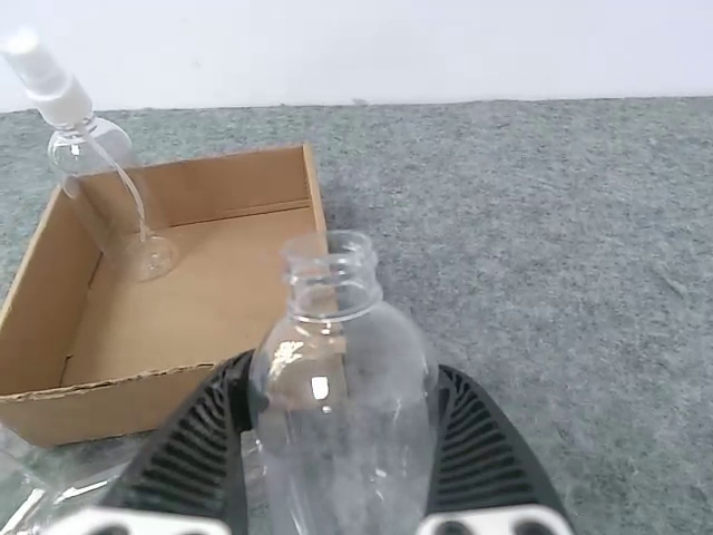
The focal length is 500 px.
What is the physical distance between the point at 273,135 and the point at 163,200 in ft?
0.44

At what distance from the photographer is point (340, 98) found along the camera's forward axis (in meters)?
0.46

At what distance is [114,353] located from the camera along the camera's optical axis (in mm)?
277

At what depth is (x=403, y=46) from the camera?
1.396 ft

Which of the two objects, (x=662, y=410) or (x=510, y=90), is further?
(x=510, y=90)

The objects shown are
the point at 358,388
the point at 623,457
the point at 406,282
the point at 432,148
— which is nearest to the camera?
the point at 358,388

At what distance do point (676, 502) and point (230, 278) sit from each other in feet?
0.84

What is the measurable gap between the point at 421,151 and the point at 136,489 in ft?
1.17

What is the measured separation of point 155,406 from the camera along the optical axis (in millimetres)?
228

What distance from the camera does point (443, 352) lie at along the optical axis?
270 millimetres

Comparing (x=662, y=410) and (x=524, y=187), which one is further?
(x=524, y=187)

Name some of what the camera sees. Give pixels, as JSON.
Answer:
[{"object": "uncapped clear bottle", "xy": [333, 357]}]

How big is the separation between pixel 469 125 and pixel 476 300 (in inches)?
7.62

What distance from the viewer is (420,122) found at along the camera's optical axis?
0.43 metres

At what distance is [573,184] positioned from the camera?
36.5cm

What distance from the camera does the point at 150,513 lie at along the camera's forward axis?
3.03 inches

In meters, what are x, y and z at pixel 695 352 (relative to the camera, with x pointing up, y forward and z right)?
(-0.044, 0.264, 0.172)

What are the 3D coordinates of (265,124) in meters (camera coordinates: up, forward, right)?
(0.127, 0.444, -0.090)
